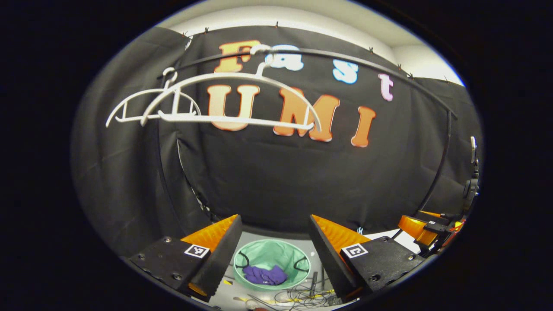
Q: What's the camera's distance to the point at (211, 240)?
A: 3.4 in.
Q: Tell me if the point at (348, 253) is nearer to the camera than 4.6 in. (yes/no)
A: Yes.
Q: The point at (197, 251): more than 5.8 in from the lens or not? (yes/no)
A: No.
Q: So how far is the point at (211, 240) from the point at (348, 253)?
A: 4.1 in.
